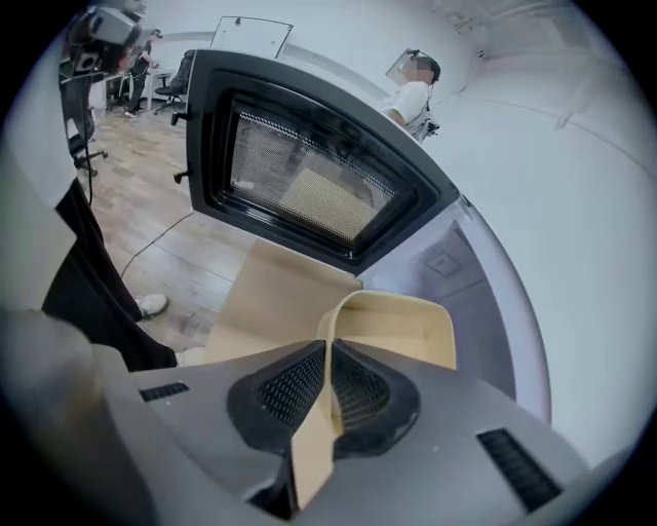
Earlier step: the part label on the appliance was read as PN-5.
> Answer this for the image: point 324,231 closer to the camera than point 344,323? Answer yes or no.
no
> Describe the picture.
A gripper holds a tan container by its handle in front of an open microwave-like appliance, with people and office chairs in the room behind.
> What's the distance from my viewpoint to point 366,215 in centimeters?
22.1 cm
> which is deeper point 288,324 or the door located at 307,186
point 288,324
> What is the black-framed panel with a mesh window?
It looks like the open door of a microwave oven.
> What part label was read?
PN-5
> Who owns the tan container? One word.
Unknown
